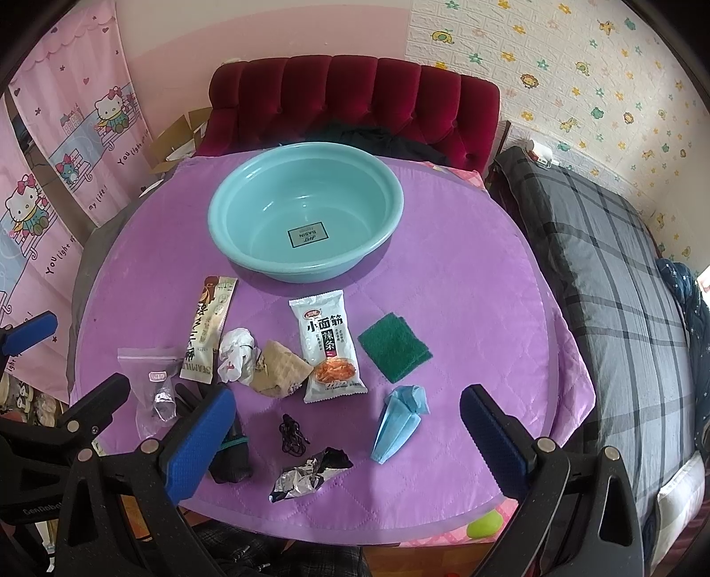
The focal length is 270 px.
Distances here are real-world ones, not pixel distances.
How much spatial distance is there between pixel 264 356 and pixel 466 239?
0.36 meters

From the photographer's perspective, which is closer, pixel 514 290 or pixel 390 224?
pixel 390 224

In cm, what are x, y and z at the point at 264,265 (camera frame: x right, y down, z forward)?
(-9.2, -4.5, 28.0)

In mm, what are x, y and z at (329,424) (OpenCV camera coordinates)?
(-25, 136, 299)

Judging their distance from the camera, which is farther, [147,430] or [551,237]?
[551,237]

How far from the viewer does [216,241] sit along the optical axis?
0.979 ft

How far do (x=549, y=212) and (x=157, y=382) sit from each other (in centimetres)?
121.3

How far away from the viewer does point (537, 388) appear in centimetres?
30.7

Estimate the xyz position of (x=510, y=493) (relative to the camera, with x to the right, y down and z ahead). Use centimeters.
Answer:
(5.3, 6.2, 6.3)

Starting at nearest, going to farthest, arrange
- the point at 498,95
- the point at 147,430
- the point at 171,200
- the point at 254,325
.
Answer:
1. the point at 147,430
2. the point at 254,325
3. the point at 171,200
4. the point at 498,95

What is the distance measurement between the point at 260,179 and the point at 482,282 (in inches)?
15.38

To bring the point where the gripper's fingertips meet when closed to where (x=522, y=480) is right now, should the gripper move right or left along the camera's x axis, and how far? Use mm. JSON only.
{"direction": "right", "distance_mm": 52}

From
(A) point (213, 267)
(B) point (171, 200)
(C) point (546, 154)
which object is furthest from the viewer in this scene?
(C) point (546, 154)

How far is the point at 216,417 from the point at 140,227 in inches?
21.29

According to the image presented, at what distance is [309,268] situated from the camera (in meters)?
0.28

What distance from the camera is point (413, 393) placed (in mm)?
250

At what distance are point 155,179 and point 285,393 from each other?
5.232 feet

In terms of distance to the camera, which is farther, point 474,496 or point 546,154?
point 546,154

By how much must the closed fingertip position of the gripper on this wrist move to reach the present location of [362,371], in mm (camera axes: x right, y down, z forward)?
(14, 41, 196)

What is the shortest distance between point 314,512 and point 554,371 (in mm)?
382

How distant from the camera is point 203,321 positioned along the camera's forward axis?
327mm

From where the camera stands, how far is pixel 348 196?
17.11 inches

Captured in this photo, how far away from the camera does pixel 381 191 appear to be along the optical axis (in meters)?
0.38

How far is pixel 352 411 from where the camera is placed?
305 millimetres

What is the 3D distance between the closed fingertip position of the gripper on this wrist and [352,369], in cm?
18.4

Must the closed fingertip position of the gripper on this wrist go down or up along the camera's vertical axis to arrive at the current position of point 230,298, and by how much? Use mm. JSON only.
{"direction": "up", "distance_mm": 50}

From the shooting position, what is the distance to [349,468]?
274 mm
